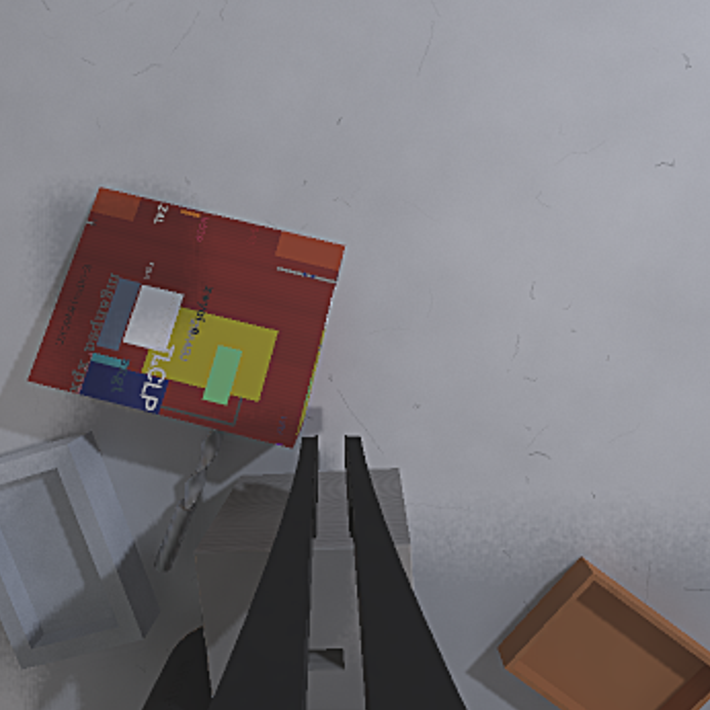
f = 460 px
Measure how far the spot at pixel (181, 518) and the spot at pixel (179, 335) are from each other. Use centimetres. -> 8.0
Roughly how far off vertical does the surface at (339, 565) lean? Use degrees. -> 90
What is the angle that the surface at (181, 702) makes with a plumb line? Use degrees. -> 0
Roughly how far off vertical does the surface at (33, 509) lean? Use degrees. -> 90
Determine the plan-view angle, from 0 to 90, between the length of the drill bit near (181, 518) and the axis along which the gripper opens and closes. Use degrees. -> 66
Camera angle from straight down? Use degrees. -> 11
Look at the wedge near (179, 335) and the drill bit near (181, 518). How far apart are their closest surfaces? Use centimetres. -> 0.6
